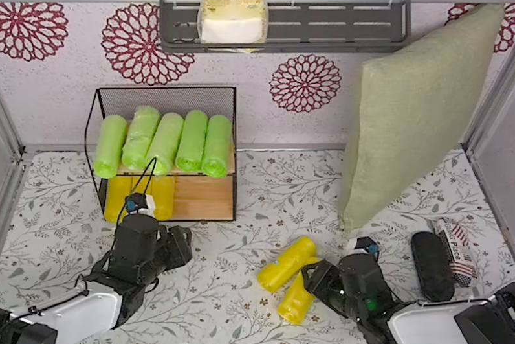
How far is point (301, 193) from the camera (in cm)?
115.2
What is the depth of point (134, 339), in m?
0.92
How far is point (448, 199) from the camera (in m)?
1.13
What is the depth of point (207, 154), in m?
0.94
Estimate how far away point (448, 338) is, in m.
0.59
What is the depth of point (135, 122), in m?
1.00
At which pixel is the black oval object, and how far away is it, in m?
(433, 263), 0.998 m
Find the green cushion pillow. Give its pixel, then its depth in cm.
(413, 103), 86.2 cm
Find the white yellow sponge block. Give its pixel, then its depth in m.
(228, 19), 0.926 m
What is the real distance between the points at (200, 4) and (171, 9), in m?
0.07
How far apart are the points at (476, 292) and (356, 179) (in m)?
0.33
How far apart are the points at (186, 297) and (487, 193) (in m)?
0.80
